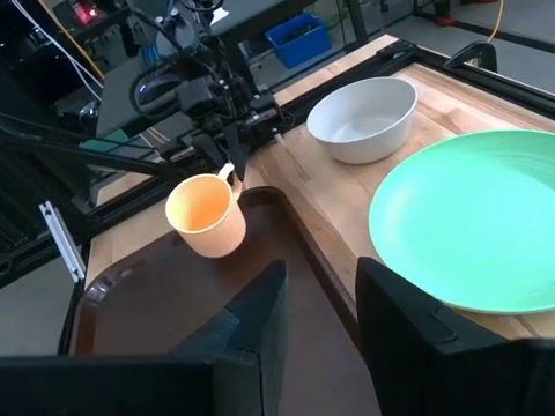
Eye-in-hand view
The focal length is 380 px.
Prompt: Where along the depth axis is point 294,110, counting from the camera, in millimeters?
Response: 769mm

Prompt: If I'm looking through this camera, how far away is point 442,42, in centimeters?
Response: 270.4cm

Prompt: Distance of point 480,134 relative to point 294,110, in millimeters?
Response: 392mm

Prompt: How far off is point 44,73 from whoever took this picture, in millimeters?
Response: 3316mm

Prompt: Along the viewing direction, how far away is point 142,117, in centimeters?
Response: 101.2cm

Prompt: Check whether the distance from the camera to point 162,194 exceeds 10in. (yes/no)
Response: yes

